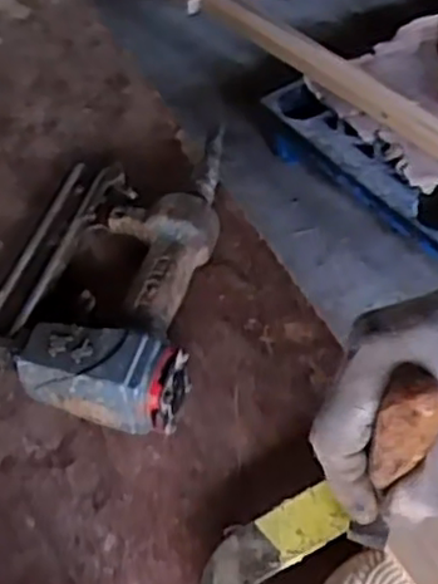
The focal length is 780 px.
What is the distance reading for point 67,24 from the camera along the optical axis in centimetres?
82.3

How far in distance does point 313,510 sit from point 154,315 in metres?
0.18

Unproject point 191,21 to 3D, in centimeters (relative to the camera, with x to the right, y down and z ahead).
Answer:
(-6.8, -66.7, 204.1)

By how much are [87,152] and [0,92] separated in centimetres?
11.4

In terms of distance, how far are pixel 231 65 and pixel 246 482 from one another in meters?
1.68

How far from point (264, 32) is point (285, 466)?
1563mm

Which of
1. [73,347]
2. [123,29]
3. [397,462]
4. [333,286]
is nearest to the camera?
[397,462]

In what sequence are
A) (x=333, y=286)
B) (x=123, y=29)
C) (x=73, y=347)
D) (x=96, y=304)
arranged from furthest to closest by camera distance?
(x=123, y=29)
(x=333, y=286)
(x=96, y=304)
(x=73, y=347)

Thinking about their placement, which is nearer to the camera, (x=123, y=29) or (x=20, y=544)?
(x=20, y=544)

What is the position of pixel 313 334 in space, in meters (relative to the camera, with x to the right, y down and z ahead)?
(0.071, 0.033, 0.586)

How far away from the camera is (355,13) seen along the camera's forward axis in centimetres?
221.3

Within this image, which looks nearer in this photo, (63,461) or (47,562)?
(47,562)

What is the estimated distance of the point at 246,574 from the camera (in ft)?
1.46

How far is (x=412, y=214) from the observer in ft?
5.21

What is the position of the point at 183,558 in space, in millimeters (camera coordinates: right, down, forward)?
(-22, 166, 471)

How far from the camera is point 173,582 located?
46.4 cm

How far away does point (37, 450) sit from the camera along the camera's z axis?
0.52 metres

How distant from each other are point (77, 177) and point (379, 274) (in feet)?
3.48

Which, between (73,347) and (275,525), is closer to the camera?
(275,525)

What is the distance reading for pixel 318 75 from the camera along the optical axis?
1.82 meters

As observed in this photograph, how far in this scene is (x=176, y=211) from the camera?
59.4cm

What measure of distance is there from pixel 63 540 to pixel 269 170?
1.41 m

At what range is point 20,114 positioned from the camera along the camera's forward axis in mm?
733
